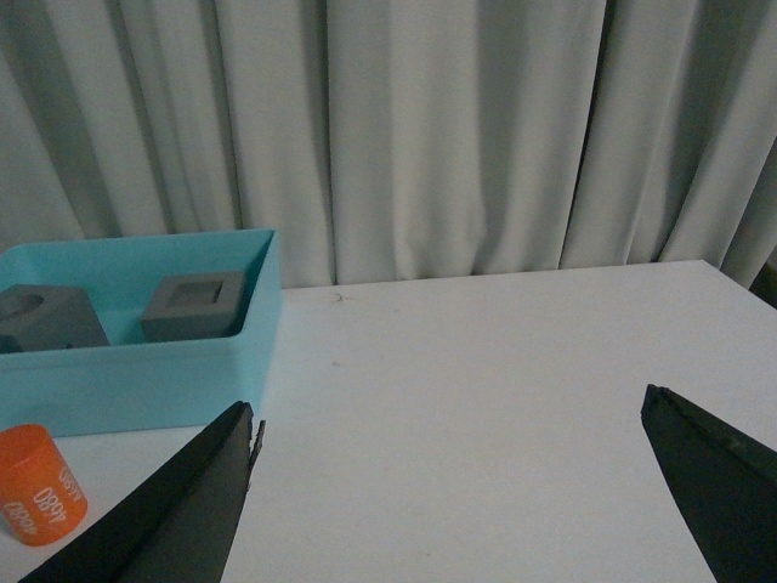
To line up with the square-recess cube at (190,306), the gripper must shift left.
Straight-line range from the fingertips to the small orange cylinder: 37 centimetres.
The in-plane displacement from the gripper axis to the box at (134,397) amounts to 24 centimetres left and 23 centimetres down.
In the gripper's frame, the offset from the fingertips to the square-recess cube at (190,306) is 21 centimetres left, 18 centimetres down and 34 centimetres forward.
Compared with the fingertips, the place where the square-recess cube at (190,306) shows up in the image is higher.
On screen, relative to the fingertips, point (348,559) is lower.
